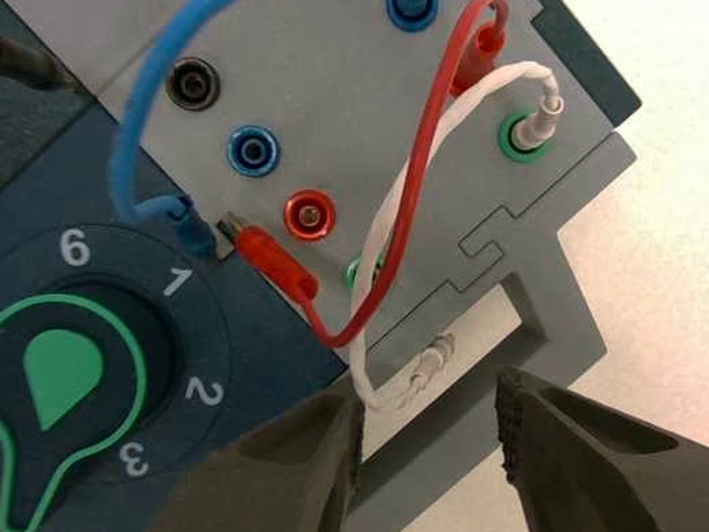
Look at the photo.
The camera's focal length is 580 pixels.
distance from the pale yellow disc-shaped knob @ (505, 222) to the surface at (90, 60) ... Pale yellow disc-shaped knob not found.
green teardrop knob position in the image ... (59, 397)
